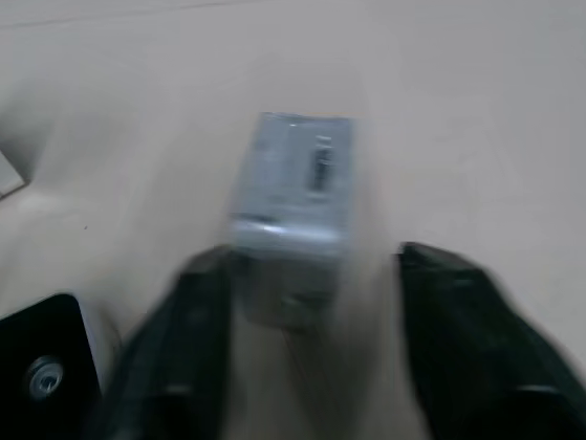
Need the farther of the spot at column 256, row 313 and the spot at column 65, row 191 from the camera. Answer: the spot at column 65, row 191
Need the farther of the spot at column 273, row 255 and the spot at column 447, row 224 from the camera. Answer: the spot at column 447, row 224
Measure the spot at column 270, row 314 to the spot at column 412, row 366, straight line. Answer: 1.4 in
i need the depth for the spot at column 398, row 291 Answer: 4.2 in
